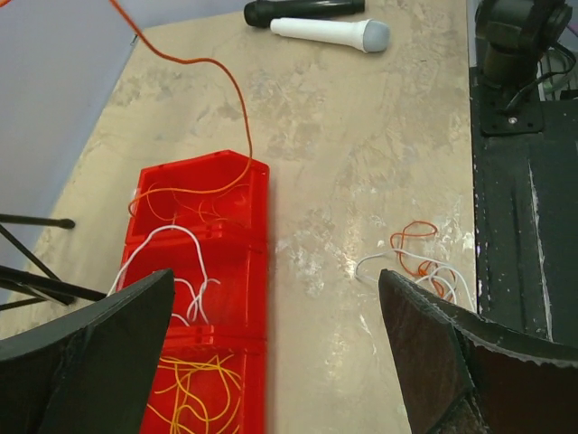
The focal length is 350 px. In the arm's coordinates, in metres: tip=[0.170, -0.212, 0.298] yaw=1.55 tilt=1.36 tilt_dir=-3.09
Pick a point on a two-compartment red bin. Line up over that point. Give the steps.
Two-compartment red bin: at (209, 380)
Spot straight below the gripper: (365, 361)
Offset right in the image ~ -0.184 m
Offset up in the image ~ -0.016 m
Image right, in the arm's axes = (cos(yaw), sin(yaw)) = (cos(1.55), sin(1.55)) = (0.021, 1.000)
Image up, in the arm's axes = (-sin(yaw), cos(yaw)) = (-1.000, 0.021)
Move = offset right * image right + offset up * image up = -0.184 * (0.021, 1.000) + (-0.016) * (-1.000, 0.021) = (0.012, -0.184) m
New position = tip + move = (0.170, -0.212) + (0.012, -0.184) = (0.182, -0.396) m
Distance to move = sqrt(0.012**2 + (-0.184)**2) = 0.184 m
Lined up to begin with (within 0.02 m)? 0.184 >= 0.02, so no
